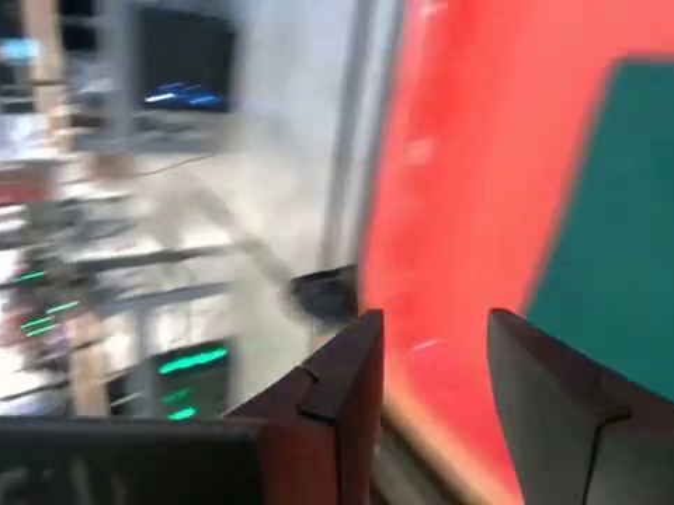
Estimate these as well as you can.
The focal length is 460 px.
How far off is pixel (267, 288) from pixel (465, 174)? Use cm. They're about 249.7 centimeters apart.
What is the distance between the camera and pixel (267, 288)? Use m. Its depth is about 2.650 meters.
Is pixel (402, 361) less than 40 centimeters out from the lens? yes
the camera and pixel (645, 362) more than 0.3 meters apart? no
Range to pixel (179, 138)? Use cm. Its depth is about 293.5 centimeters.
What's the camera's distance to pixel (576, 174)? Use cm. Somewhere near 16.1 centimeters.
